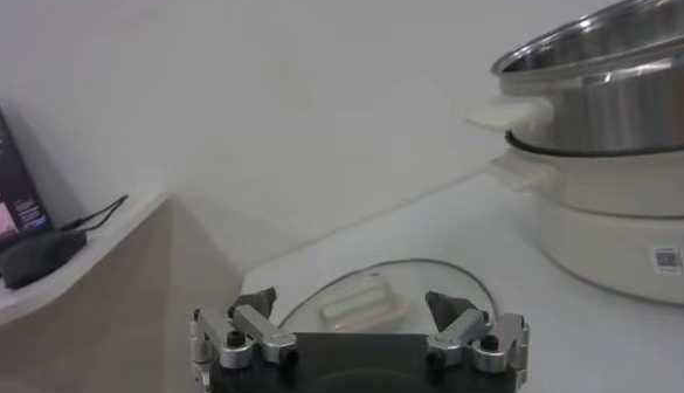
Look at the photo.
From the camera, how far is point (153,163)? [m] 0.66 m
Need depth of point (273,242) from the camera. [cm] 72 cm
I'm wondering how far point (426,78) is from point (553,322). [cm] 43 cm
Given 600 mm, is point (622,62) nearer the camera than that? yep
